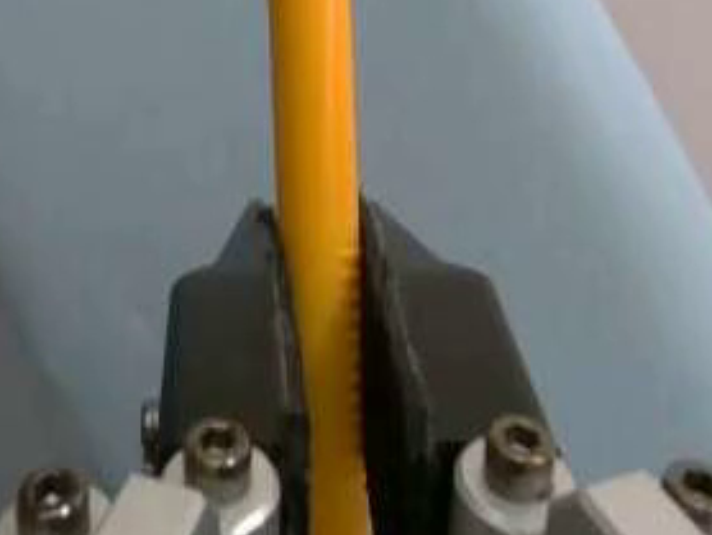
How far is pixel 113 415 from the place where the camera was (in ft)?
1.739

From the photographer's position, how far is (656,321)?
18.93 inches

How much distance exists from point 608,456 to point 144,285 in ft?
0.929

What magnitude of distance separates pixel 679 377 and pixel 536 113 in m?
0.133

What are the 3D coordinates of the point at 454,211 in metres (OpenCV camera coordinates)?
(0.054, -0.024, 0.484)

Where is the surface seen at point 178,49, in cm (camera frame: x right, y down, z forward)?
(-10.9, -9.9, 49.5)

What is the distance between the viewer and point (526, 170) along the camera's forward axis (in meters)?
0.478

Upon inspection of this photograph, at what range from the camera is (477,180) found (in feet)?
1.578

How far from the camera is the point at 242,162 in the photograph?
49.7 centimetres

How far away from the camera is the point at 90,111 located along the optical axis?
1.669 ft

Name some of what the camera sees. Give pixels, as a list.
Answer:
- orange hanger [311,37]

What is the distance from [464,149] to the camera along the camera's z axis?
0.480m

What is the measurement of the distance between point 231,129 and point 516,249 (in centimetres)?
17.2

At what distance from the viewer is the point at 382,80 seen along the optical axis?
0.481m

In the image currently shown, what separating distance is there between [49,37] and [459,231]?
27.0 centimetres
